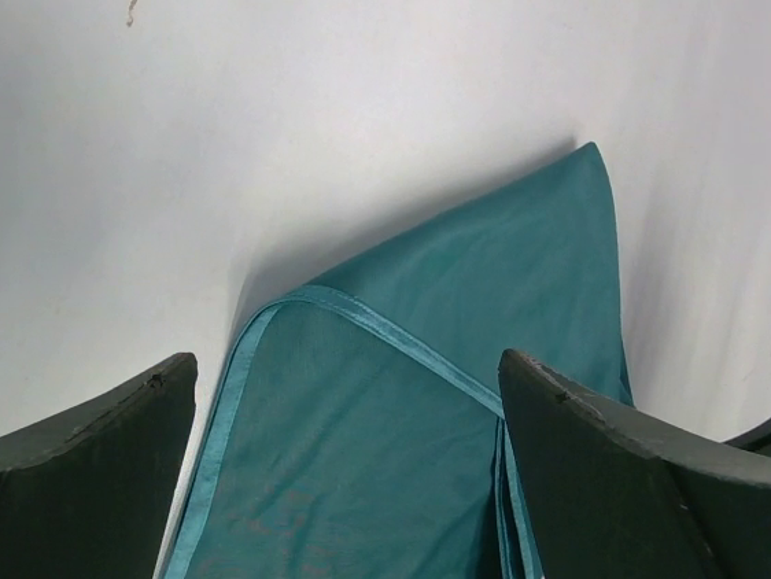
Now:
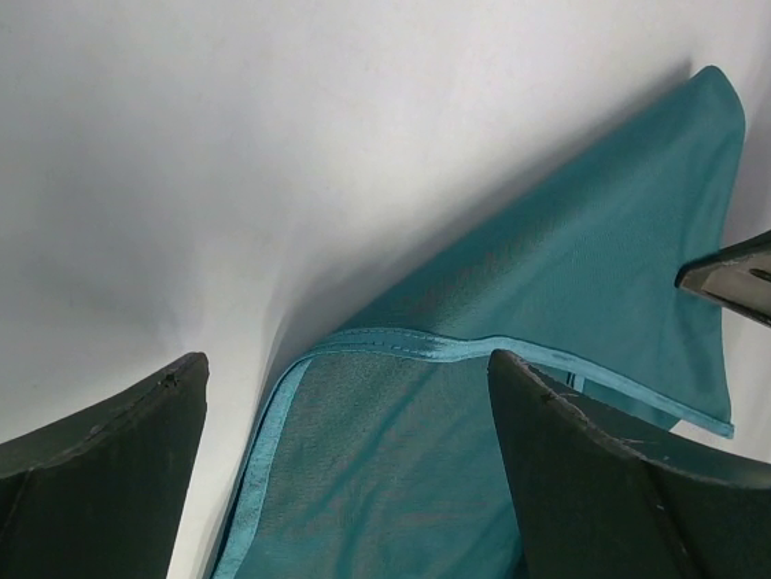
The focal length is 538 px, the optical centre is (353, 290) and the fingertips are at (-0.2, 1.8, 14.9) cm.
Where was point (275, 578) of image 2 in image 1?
[228, 572]
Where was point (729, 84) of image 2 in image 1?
[601, 160]
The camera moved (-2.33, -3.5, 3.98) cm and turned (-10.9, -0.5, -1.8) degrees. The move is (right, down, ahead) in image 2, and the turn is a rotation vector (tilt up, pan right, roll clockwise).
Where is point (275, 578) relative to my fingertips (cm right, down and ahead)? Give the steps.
In image 1: (228, 572)
Lens distortion: small
Corrected for the turn = (228, 572) rotated by (10.9, 0.5, 1.8) degrees = (235, 448)
Shift in y = 448 - 578 = -130 px
Pixels from centre = 448 - 290 = 158 px
Depth = (focal length × move down - pixels from centre × move ahead) / shift = (538 × (-3.5) - 158 × 3.98) / (-130) = (-1883 - 628.84) / (-130) = -2511.84 / (-130) = 19.3 cm
Right of the camera ≈ -2.9 cm
Down from the camera ≈ 10.5 cm
Offset = (right, down, depth) - fingertips = (-2.9, 10.5, 19.3) - (-0.2, 1.8, 14.9) = (-2.7, 8.7, 4.4) cm
Between the fingers? no
